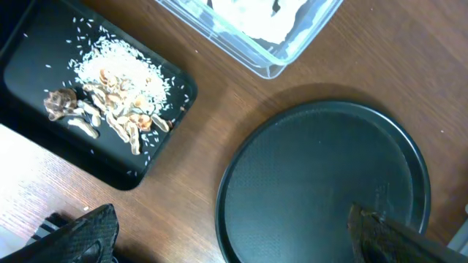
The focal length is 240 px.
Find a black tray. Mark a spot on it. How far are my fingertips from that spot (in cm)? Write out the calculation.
Where the fingertips would meet: at (232, 216), depth ≈ 9.5 cm
Black tray: at (330, 156), depth ≈ 39.3 cm
Ahead = object depth − fingertip depth = 39.3 − 9.5 = 29.8 cm
Right of the fingertips ≈ 16.0 cm
Down from the fingertips ≈ 0.7 cm
Total distance = √(ahead² + right² + down²) = √(29.8² + 16.0² + 0.7²) = 33.8 cm
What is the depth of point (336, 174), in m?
0.40
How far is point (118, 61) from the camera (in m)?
0.34
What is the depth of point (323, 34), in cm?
37.4
